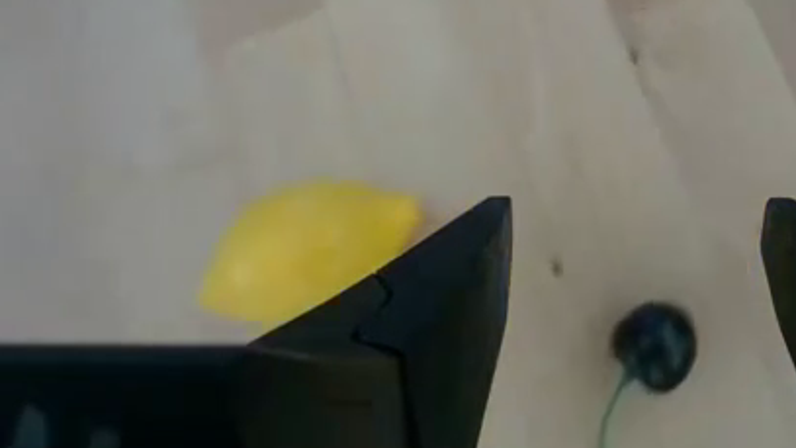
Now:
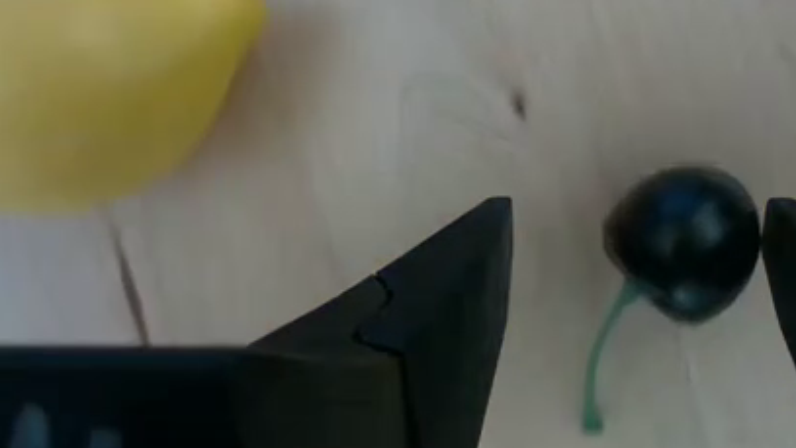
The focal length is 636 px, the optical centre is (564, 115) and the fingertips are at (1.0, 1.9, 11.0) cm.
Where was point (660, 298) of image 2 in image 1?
[642, 376]
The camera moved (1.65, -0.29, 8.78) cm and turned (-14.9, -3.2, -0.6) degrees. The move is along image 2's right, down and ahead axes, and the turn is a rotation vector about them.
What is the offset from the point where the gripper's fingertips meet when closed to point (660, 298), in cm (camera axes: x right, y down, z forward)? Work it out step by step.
Match in image 1: (642, 376)
Lens distortion: small
With the camera's turn undone = (642, 376) rotated by (14.9, 3.2, 0.6) degrees = (670, 200)
Shift in y = 200 − 298 = -98 px
Pixels from centre = 200 − 115 = 85 px
Depth = (focal length × move down − pixels from centre × move ahead) ÷ shift = (636 × (-0.29) − 85 × 8.78) ÷ (-98) = (-184.44 − 746.3) ÷ (-98) = -930.74 ÷ (-98) = 9.5 cm
Right of the camera = (x − centre x) × depth ÷ focal length = (660 − 564) × 9.5 ÷ 636 = 1.4 cm
Down from the camera = (y − centre y) × depth ÷ focal length = (298 − 115) × 9.5 ÷ 636 = 2.7 cm
Offset = (right, down, depth) − fingertips = (1.4, 2.7, 9.5) − (1.0, 1.9, 11.0) = (0.4, 0.8, -1.5) cm
Between the fingers? yes
